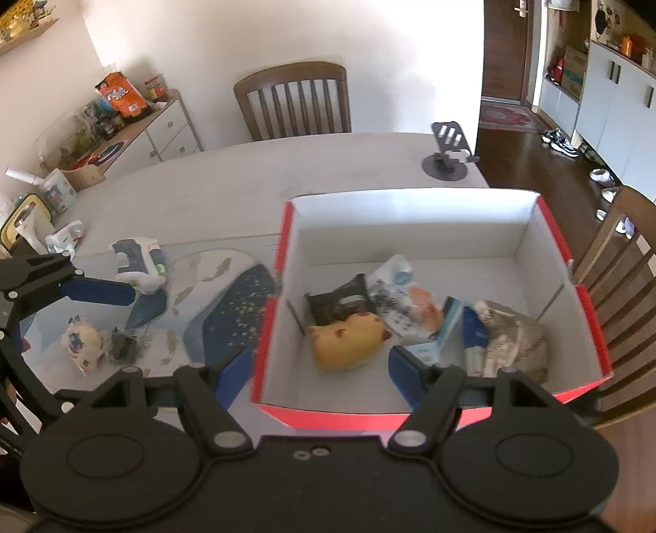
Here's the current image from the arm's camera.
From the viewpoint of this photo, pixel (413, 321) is 31.7 cm away.
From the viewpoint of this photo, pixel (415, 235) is 33.6 cm away.
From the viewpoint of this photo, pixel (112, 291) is 19.4 cm away.
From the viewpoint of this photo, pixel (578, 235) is 122.7 cm away.
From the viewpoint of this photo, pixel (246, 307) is 37.3 cm away.
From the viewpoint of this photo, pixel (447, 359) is 28.4 cm away.
